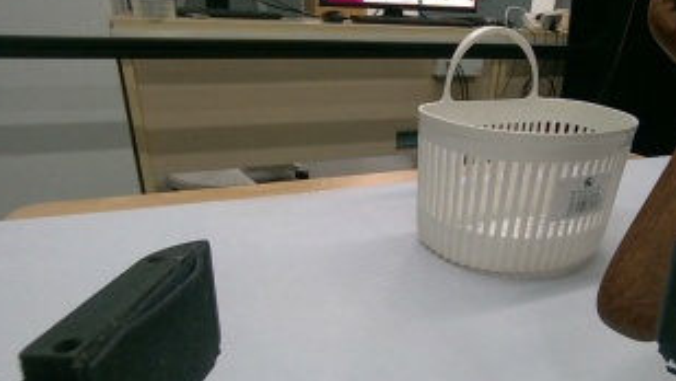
**Tapping the small white slotted basket at (521,158) on its right edge sends it which way, away from the centre or toward the centre of the image?
(A) toward the centre (B) away from the centre**
A

**Is the small white slotted basket at (521,158) farther from the left or right edge of the photo?
(A) right (B) left**
B

